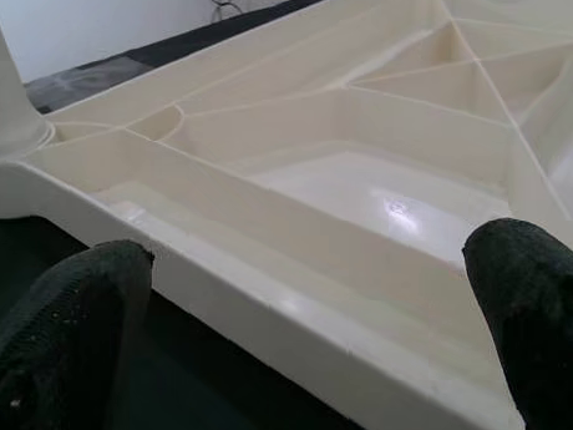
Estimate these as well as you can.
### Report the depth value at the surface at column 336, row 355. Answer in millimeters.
Somewhere near 130 mm.

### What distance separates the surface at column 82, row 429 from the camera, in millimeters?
Close to 70 mm.

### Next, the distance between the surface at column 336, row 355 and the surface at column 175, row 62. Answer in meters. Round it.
Close to 0.21 m.

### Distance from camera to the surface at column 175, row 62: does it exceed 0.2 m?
Yes

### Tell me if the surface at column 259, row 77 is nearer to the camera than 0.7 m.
Yes

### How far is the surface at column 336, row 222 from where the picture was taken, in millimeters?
163 mm or so.

